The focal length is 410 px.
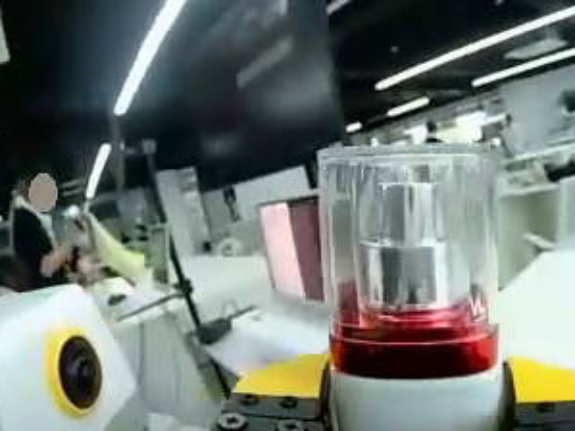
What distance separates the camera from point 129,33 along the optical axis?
122.78 inches

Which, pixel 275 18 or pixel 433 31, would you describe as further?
pixel 433 31

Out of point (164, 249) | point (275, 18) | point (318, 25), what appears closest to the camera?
point (318, 25)

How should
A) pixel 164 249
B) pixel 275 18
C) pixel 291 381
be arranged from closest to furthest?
pixel 291 381, pixel 275 18, pixel 164 249

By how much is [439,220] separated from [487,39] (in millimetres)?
5483

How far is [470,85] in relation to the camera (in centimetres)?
480.8

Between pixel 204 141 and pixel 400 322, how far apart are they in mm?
958

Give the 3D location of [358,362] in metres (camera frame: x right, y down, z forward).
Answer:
(0.013, 0.031, 0.081)

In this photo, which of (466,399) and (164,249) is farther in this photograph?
(164,249)

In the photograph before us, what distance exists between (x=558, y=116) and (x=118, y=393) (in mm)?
5784

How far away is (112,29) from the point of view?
9.750 feet

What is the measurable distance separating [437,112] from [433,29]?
1.180 metres

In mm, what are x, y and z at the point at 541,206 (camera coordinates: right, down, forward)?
(1643, -30, 2282)

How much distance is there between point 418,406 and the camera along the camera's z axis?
74mm

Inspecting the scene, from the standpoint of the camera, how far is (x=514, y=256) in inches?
98.23

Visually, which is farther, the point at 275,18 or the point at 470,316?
the point at 275,18

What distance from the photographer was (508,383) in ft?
0.270

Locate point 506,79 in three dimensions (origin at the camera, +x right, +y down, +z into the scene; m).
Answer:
(2.901, -1.845, 4.677)

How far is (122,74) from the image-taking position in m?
3.787

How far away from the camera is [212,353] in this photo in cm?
79.9

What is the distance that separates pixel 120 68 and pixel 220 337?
363.2 cm

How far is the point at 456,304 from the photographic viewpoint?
74 millimetres

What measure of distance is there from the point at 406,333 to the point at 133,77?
422.2 centimetres
